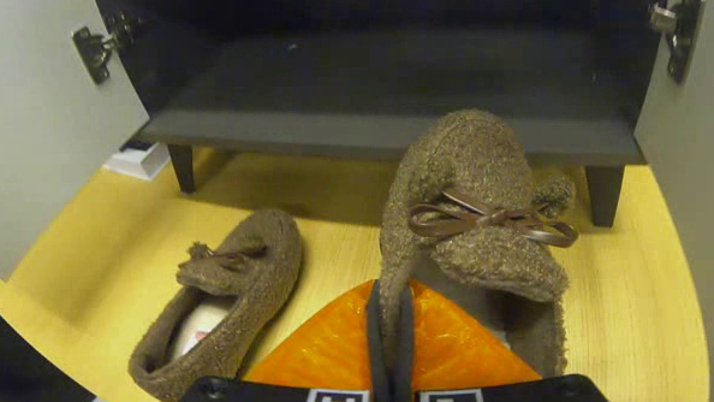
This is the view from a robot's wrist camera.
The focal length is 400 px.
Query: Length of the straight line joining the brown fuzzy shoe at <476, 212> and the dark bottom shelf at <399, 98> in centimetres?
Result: 19.5cm
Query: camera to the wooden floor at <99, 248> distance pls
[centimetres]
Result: 40.2cm
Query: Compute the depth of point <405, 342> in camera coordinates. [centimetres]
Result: 10.6cm
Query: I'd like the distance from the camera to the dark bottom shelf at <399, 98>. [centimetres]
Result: 30.8cm
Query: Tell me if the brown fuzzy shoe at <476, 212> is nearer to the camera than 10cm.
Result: no
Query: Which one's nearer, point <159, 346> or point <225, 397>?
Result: point <225, 397>
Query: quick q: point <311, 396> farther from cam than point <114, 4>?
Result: no
